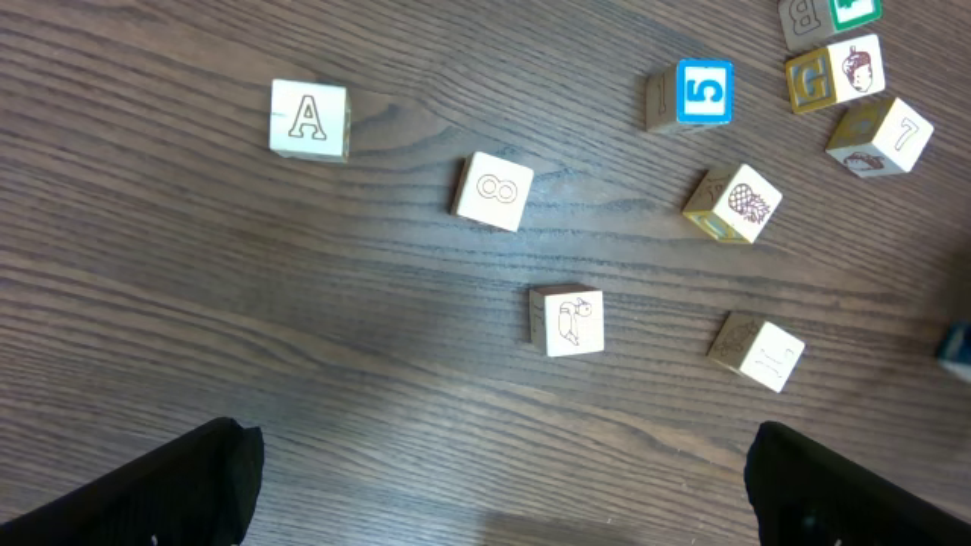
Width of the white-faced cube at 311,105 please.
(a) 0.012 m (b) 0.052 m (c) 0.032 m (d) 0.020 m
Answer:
(c)
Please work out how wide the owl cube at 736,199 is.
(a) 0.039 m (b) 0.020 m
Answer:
(a)
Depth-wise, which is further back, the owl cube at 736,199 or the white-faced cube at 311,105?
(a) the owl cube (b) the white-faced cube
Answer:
(a)
